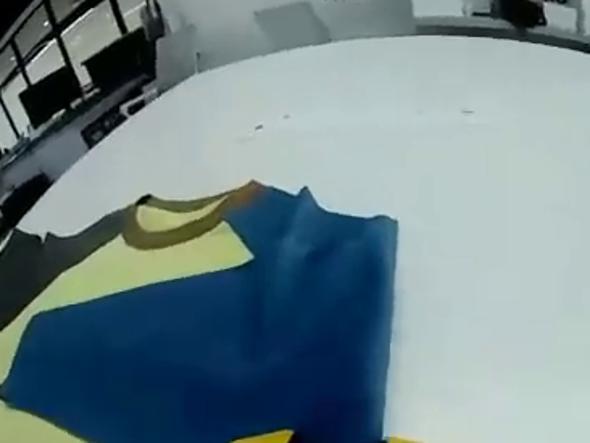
What's the camera's distance to the spot at pixel (x=178, y=400)? -> ~13.5cm.
Camera-wise, the spot at pixel (x=386, y=248) or the spot at pixel (x=537, y=411), which is closer? -> The spot at pixel (x=537, y=411).
In this picture, how far from the camera is the spot at pixel (x=556, y=89)? -> ~34.8cm.
From where this photo was taken, how far away is the spot at pixel (x=506, y=427)? -> ~9.2cm.
Tell me how far into the scene the spot at pixel (x=39, y=255) sits, measured from the camera. -> ~30.4cm.
what depth is the spot at pixel (x=100, y=266) at -> ~24.9cm.
